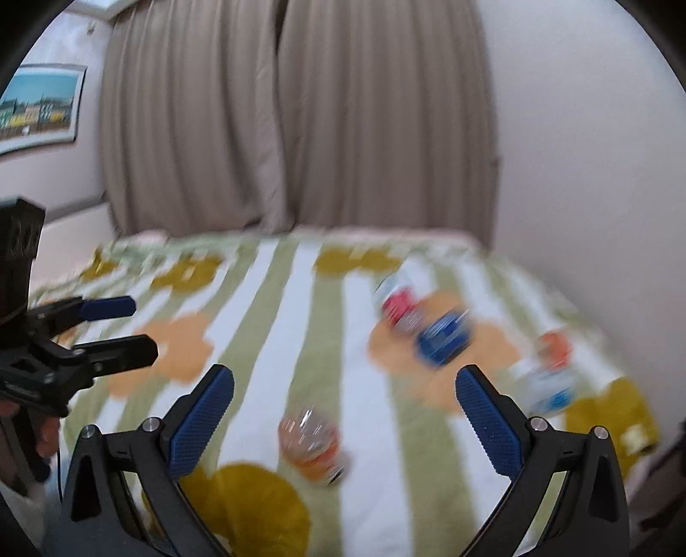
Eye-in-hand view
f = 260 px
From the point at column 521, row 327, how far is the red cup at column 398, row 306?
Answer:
24 cm or so.
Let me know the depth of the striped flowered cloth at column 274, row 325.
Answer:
About 49 cm from the camera.
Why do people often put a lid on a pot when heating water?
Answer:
A lid keeps heat in, so the water boils sooner.
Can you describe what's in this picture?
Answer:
A gripper with blue pads reaches over a striped, flowered cover with several small, colorful see-through objects on it, while another gripper shows at the left and curtains hang behind.
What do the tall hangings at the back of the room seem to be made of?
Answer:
They seem to be made of fabric.
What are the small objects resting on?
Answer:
A striped cover with big flowers
